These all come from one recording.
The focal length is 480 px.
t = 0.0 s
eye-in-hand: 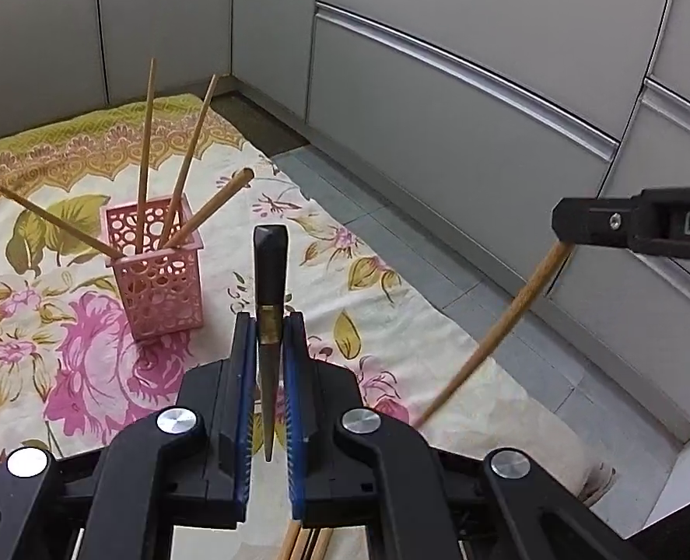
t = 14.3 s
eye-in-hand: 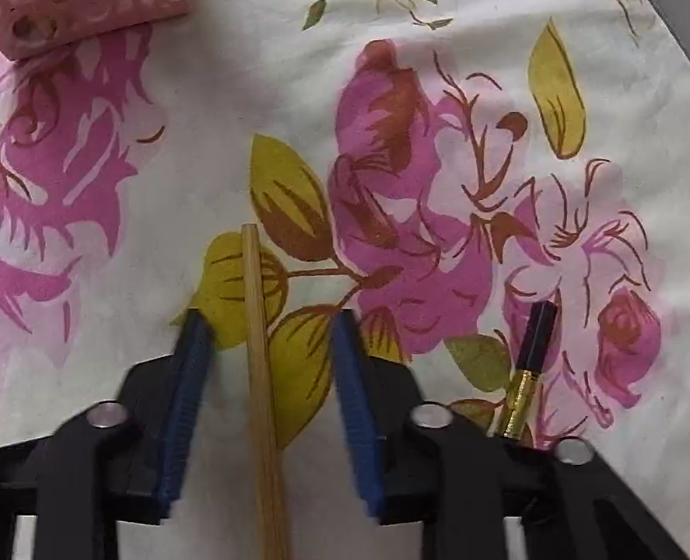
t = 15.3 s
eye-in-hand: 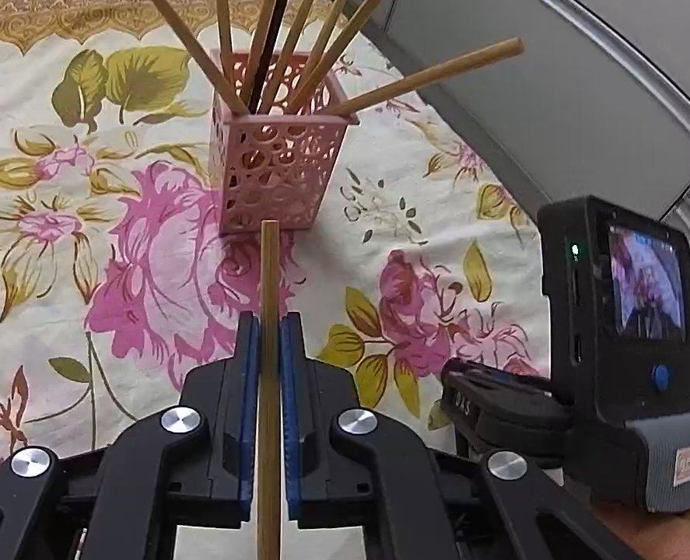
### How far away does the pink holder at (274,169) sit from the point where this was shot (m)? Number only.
0.278

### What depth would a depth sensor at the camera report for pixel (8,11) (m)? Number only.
0.359

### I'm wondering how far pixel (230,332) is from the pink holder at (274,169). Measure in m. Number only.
0.100

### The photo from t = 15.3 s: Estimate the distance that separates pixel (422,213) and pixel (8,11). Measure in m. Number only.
0.477

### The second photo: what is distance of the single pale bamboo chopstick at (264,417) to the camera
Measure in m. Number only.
0.125

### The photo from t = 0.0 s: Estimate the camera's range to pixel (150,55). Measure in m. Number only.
1.144

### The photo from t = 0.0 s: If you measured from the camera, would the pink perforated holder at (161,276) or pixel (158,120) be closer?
pink perforated holder at (161,276)

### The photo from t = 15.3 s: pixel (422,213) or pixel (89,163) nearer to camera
pixel (89,163)

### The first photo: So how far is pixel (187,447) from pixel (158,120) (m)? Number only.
0.689

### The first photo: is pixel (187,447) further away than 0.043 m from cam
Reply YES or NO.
YES

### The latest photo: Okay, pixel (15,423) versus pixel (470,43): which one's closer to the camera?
pixel (15,423)

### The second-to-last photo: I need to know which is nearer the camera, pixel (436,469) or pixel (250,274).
pixel (436,469)

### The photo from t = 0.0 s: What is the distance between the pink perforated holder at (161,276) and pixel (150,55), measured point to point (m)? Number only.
1.068

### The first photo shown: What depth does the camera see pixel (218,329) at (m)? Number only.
0.426

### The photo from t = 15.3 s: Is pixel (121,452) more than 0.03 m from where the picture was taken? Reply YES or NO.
YES

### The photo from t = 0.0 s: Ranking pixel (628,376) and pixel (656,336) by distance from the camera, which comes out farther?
pixel (628,376)

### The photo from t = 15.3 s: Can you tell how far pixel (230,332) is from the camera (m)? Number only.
0.278

